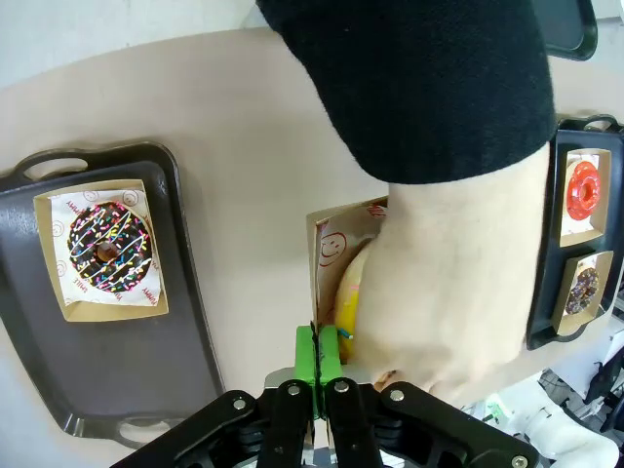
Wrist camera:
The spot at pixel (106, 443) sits 17.0 inches from the camera.
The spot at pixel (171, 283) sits 14.7 inches from the camera.
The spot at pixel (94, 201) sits 12.1 inches from the camera.
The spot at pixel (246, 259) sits 15.2 inches from the camera.
